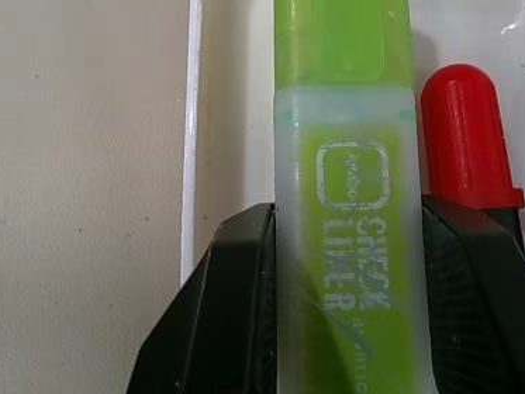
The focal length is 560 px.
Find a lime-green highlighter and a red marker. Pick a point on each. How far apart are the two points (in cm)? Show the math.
Lime-green highlighter: at (339, 211), depth ~ 8.6 cm
Red marker: at (467, 134), depth ~ 11.5 cm
Difference across the image ~ 3.2 cm
Depth difference = 11.5 - 8.6 = 2.9 cm
Total distance = sqrt(difference across the image**2 + depth difference**2) = sqrt(3.2**2 + 2.9**2) = 4.3 cm
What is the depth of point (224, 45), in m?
0.127
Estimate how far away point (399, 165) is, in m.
0.089
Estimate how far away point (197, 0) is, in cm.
12.5
